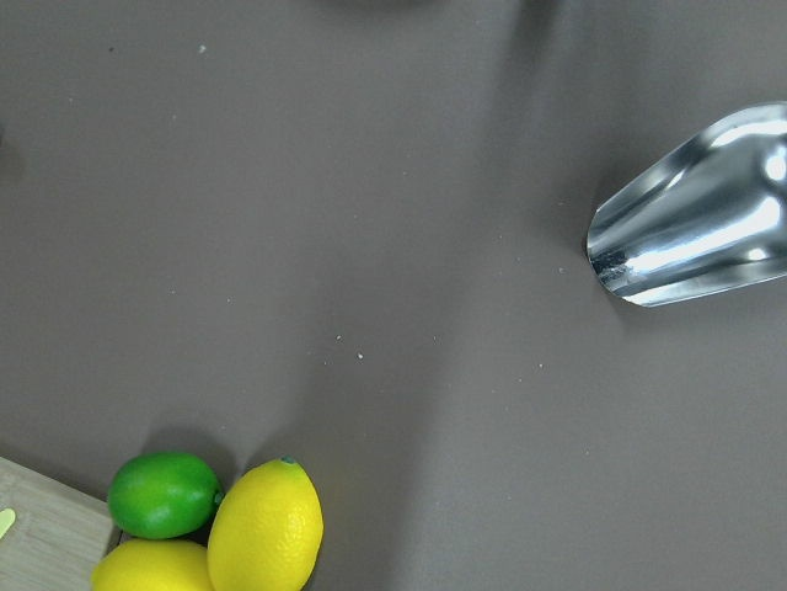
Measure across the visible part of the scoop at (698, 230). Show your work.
Physical size ~ 9.1 cm
Opposite edges: (679, 147), (714, 293)
Size in the image = sqrt((714 - 679)**2 + (293 - 147)**2) = 150 px
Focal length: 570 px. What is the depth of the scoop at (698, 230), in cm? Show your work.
Distance from the camera = focal length * physical size / size in the image = 570 * 9.1 / 150 = 34.6 cm
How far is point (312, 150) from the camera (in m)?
0.395
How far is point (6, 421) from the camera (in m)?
0.414
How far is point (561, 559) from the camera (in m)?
0.362
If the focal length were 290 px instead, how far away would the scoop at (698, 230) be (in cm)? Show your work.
Distance from the camera = focal length * physical size / size in the image = 290 * 9.1 / 150 = 17.6 cm
